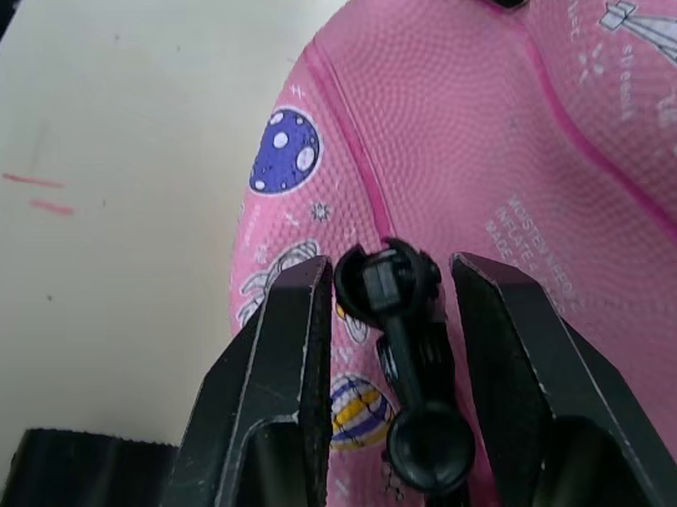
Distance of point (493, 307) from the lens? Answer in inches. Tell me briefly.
Around 3.2 in.
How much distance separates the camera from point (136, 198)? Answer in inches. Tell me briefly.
Maybe 8.1 in.
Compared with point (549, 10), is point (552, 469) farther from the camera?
No.
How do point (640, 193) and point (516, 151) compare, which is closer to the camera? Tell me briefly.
Pretty sure it's point (640, 193).
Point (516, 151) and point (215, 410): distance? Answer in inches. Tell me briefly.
3.5 in
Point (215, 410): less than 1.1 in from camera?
No.
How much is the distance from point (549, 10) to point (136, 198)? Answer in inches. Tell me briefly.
Close to 6.6 in.
